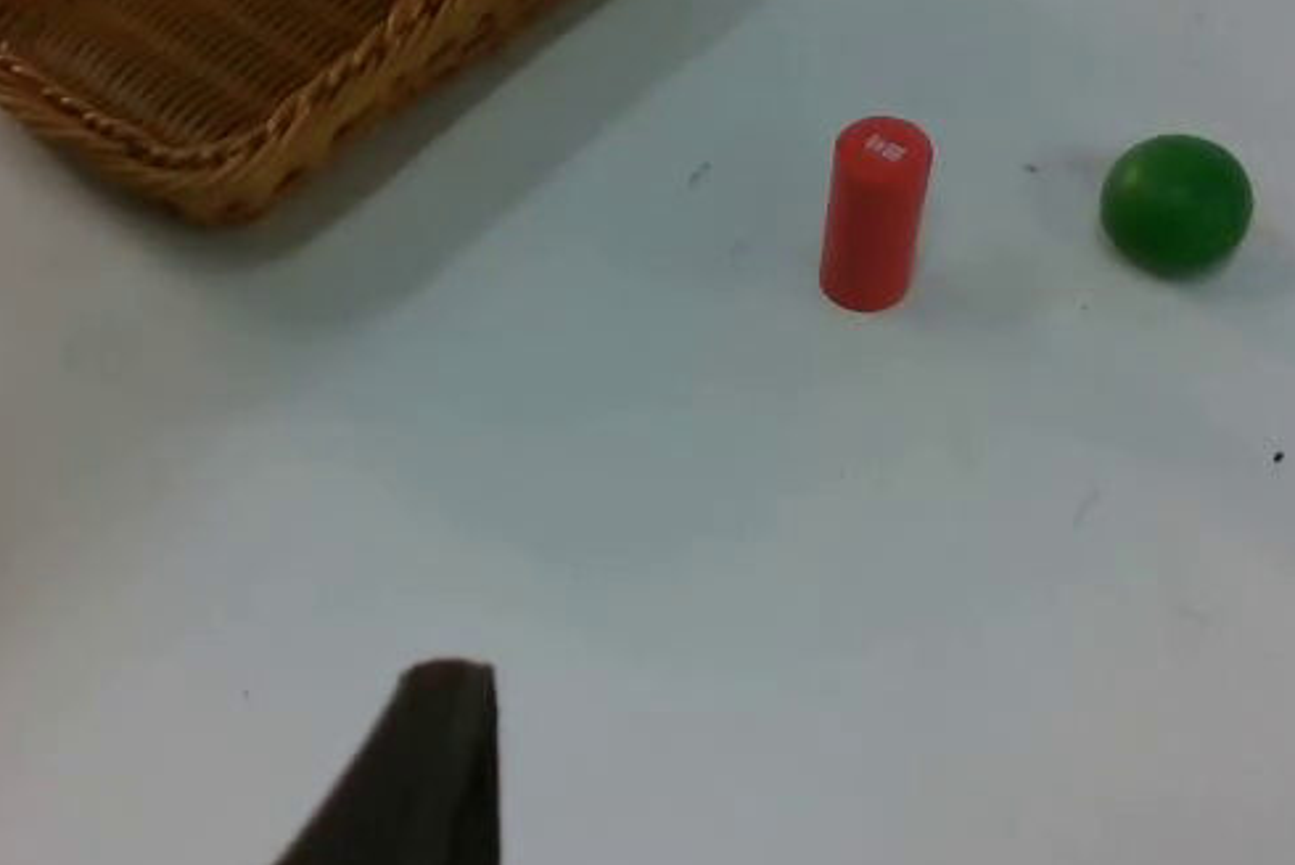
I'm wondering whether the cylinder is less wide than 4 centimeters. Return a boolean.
true
